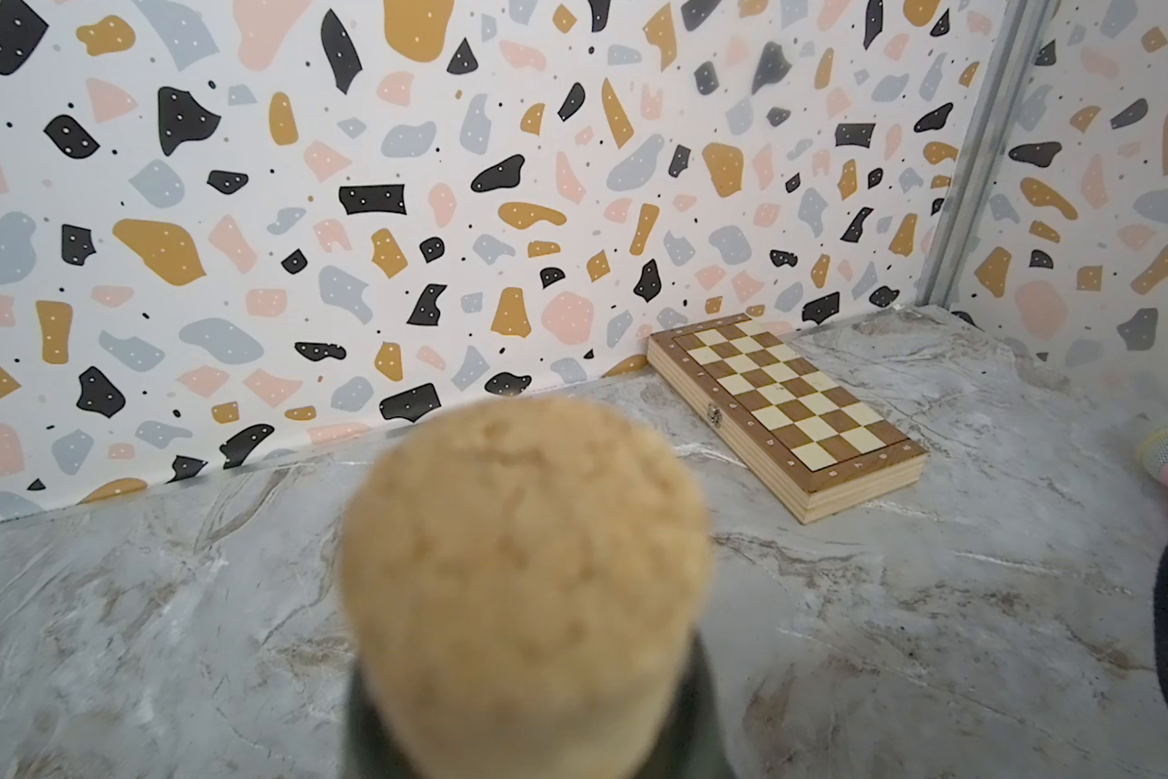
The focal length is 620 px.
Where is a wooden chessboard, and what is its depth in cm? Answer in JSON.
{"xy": [827, 451], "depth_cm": 50.4}
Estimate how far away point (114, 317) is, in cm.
47.6
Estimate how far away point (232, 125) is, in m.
0.45
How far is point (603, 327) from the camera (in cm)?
65.4
